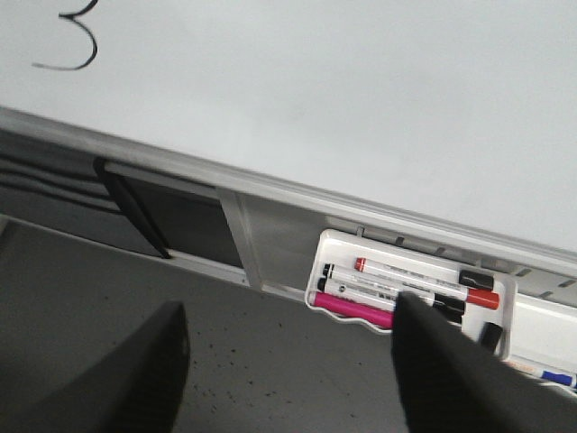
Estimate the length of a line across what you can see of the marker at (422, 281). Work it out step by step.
True size ≈ 14.5 cm
Opposite edges: (355, 263), (499, 302)
Apparent size = √((499 - 355)² + (302 - 263)²) = 149 px
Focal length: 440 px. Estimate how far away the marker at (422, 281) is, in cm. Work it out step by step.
Distance = focal length · true size / apparent size = 440 · 14.5 / 149 = 42.8 cm
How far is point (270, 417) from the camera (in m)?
1.00
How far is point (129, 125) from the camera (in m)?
0.34
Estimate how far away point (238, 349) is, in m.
1.07
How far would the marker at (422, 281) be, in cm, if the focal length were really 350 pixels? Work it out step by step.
Distance = focal length · true size / apparent size = 350 · 14.5 / 149 = 34.1 cm
